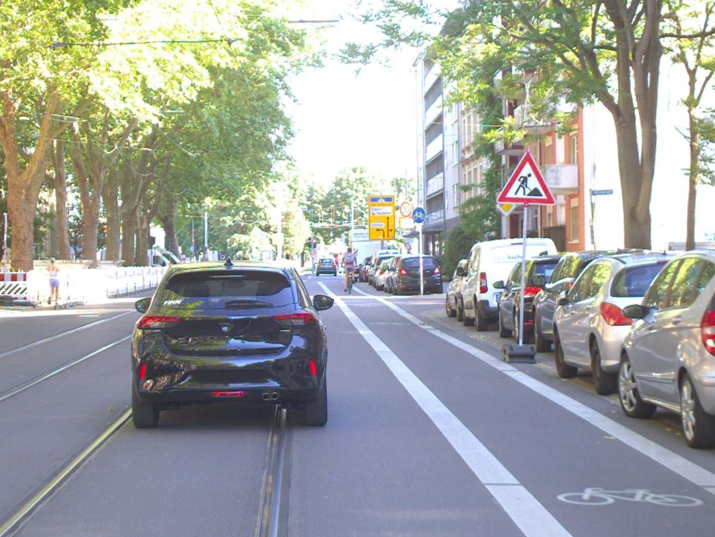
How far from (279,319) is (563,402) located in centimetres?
471

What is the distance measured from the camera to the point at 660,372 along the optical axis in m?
15.8

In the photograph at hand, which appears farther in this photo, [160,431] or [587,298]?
[587,298]

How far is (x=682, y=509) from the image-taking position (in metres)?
10.8

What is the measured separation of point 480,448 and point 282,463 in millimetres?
1780

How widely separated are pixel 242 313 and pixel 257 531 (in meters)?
4.96

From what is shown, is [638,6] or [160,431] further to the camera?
[638,6]

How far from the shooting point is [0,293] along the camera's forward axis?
167ft

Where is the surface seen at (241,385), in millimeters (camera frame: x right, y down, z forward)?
(-946, 945, 14430)

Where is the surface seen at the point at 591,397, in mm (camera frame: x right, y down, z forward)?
(2498, 1361, 18913)

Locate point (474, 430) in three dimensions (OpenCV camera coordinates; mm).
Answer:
(1010, 1385, 15292)

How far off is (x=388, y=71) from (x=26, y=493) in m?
27.8

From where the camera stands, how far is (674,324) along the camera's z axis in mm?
15178

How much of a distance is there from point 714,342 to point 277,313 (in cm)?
350

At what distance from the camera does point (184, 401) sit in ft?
47.2

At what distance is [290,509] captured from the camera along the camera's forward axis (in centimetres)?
1045

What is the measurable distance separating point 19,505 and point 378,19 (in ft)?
98.0

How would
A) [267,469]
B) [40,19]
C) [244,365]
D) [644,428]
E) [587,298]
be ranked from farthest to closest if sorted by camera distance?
[40,19]
[587,298]
[644,428]
[244,365]
[267,469]

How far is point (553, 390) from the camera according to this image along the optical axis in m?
19.7

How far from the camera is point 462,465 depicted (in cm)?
1267

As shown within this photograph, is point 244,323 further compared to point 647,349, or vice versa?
point 647,349

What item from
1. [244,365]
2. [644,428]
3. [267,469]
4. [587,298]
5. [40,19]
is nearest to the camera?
[267,469]

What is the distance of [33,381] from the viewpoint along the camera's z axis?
2134 cm
